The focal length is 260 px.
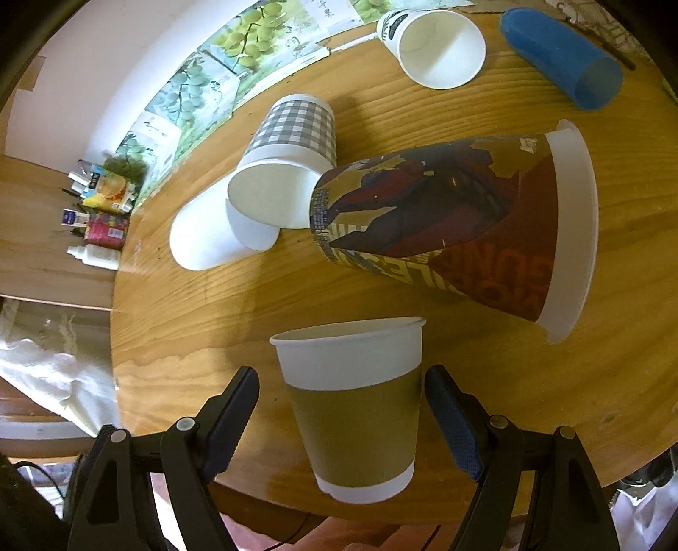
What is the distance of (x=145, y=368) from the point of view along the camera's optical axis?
287 millimetres

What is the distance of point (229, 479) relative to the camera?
0.20 meters

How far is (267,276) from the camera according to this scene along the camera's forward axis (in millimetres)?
192

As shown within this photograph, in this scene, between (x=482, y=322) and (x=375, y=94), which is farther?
(x=375, y=94)

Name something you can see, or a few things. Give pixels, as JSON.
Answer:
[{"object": "blue cup", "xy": [559, 59]}]

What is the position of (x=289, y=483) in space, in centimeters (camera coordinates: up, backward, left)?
(-14.5, -16.6, 4.3)

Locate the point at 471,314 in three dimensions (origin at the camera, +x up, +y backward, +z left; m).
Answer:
(-0.008, -0.129, -0.069)

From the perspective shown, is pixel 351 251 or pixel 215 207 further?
pixel 215 207

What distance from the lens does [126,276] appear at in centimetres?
36.2

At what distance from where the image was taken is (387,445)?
0.09 metres

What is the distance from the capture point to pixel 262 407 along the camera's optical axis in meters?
0.18

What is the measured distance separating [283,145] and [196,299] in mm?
181

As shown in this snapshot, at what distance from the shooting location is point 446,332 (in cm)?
13.4

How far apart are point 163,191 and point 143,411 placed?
0.35 metres

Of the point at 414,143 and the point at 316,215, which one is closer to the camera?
the point at 316,215

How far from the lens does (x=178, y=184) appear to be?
0.974 feet

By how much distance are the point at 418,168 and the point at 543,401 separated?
133mm

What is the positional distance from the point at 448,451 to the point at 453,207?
0.426 feet
